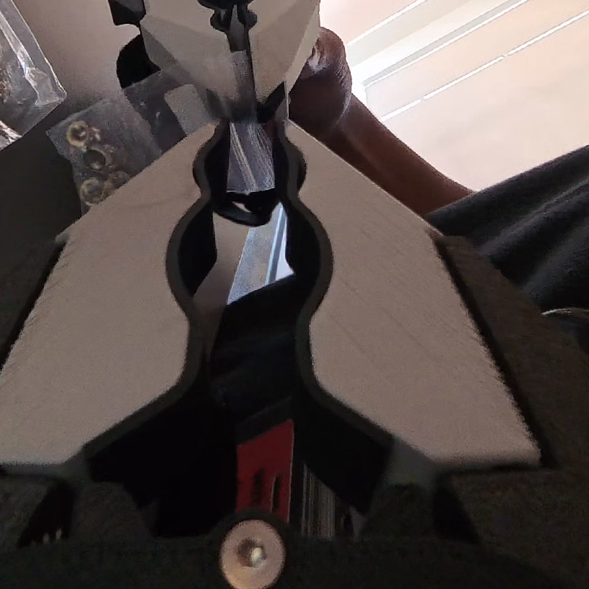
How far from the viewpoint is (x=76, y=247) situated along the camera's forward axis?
0.298ft

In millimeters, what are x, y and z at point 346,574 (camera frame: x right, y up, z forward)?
(4, -23, 57)

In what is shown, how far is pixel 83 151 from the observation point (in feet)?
0.465

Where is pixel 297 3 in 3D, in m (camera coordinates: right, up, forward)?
(0.001, 0.095, 0.174)

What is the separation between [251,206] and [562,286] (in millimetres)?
125

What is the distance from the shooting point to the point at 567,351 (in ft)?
0.266

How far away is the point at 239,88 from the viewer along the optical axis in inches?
5.72

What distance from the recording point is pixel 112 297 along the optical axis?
0.083 metres

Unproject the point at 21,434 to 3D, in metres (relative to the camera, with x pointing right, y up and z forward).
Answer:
(-0.031, -0.015, 0.068)

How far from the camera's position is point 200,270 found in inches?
4.11

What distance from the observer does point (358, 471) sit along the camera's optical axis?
78 mm

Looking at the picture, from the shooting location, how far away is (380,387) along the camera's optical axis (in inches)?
2.98

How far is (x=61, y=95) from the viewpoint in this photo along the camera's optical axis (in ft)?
0.780
